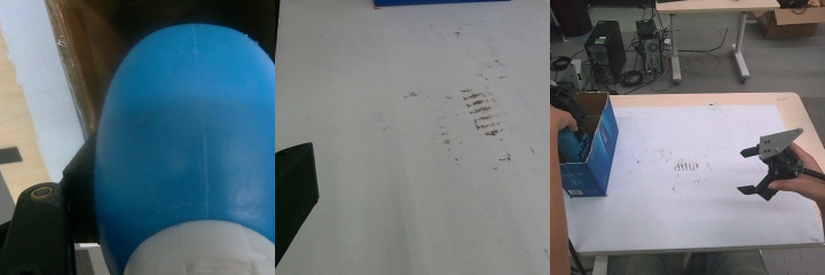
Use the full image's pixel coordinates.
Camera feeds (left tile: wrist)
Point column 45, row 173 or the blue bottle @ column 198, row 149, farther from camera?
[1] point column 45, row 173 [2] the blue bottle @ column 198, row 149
1
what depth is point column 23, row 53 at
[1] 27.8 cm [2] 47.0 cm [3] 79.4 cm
1
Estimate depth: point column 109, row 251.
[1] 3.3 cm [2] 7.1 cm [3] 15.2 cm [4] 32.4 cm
2
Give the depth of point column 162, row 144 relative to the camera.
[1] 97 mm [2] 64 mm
2
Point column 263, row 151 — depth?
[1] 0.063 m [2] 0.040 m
1
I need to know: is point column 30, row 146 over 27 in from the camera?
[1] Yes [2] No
2
